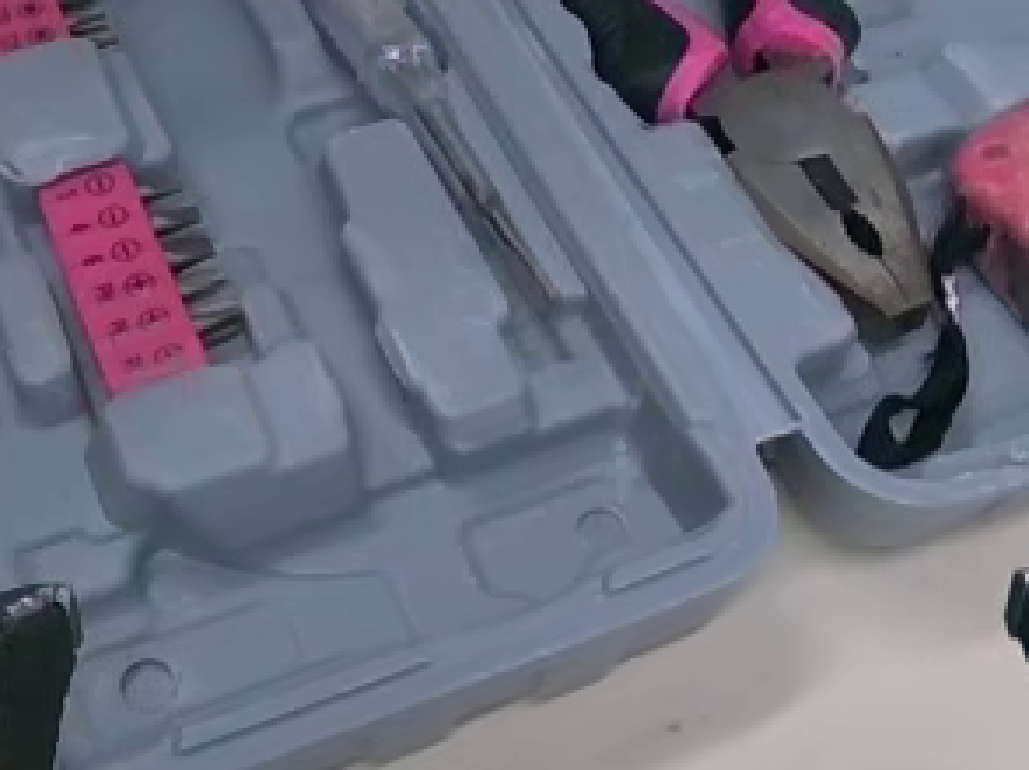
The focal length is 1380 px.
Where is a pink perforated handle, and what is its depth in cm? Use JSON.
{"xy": [131, 306], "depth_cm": 21.6}
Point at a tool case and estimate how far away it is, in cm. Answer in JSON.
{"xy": [432, 498], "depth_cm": 20.5}
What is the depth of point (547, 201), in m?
0.23
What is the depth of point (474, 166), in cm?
23.4
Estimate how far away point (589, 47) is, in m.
0.25
